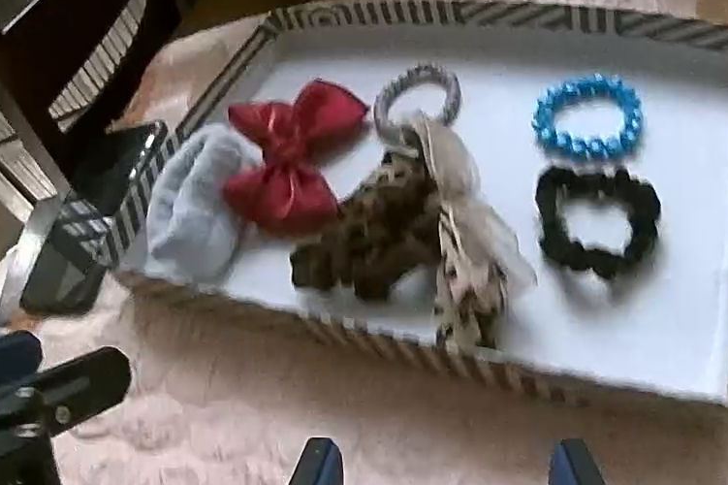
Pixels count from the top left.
- Is the black scrunchie wider than 4 centimeters in width?
= yep
- With the wrist camera held in place, toward which side should the black scrunchie be moved to centre it horizontally in the image?
= left
